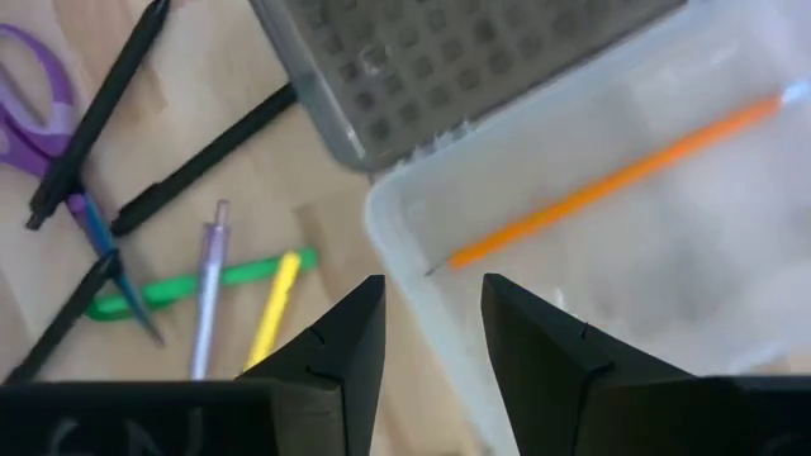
- Which side of the purple-handled scissors seen at column 32, row 141, left or right in the camera view, faces away from the yellow pencil seen at column 292, row 260?
= left
- Name the side of the yellow pencil seen at column 292, row 260 where the purple-handled scissors seen at column 32, row 141 isn't, right or left.
= right
- Would the orange pencil seen at column 753, row 114 sit on the right once the photo is rotated through 180 degrees?
= no
- Sweeping right in the camera image, does the gripper travel away from or toward the orange pencil seen at column 753, row 114?
= toward
